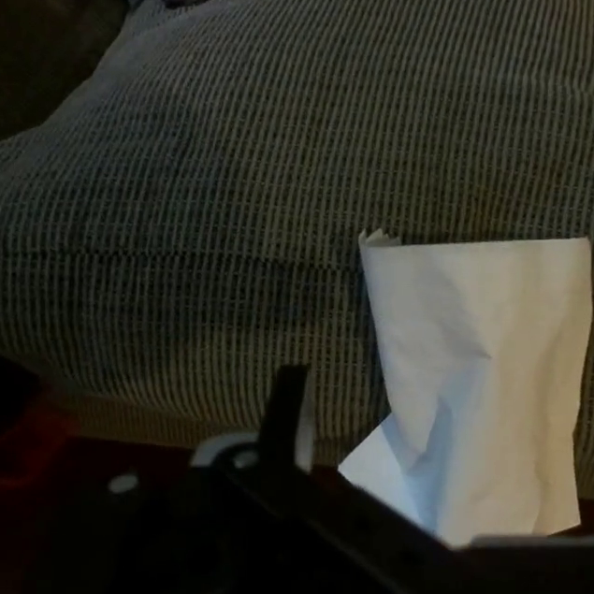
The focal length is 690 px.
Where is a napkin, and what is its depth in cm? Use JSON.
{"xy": [484, 360], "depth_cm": 33.2}
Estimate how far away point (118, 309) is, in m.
0.376
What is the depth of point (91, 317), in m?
0.380
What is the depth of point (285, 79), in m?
0.429
